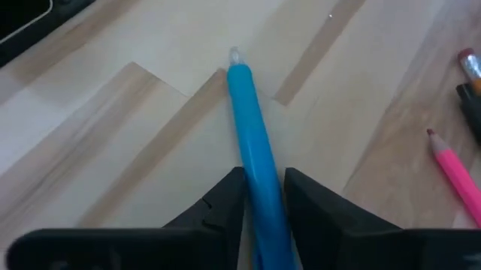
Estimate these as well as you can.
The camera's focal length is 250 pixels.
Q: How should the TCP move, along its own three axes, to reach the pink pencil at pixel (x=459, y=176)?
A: Looks like 8.0 cm right, 0.5 cm up and 0.7 cm back.
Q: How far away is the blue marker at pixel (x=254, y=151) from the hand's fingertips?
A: My estimate: 2.0 cm.
